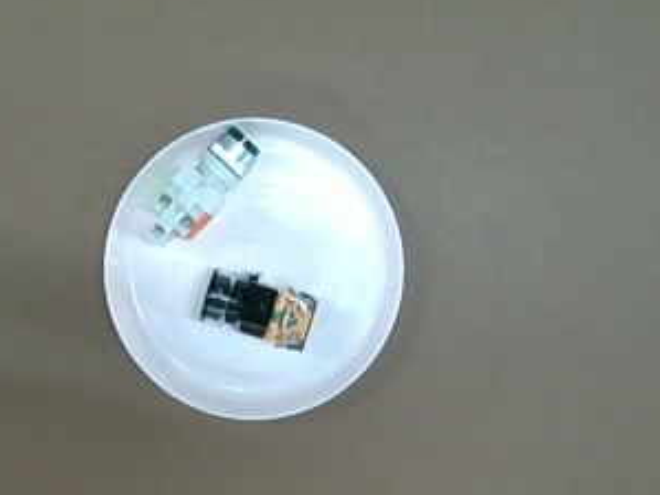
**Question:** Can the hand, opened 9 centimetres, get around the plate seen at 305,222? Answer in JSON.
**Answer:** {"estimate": false}

